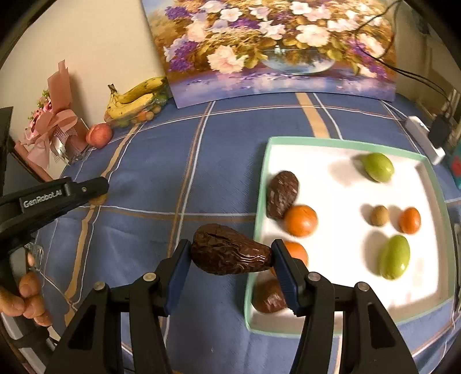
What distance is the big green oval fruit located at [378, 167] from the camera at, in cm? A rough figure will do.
17 centimeters
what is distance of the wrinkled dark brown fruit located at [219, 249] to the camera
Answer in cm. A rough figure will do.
10 centimeters
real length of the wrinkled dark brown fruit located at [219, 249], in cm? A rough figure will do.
5 centimeters
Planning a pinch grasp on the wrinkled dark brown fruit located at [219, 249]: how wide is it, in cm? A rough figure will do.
3 centimeters
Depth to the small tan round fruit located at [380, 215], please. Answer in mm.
145 millimeters
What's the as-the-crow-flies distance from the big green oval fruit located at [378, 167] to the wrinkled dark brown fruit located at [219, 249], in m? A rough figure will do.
0.22 meters
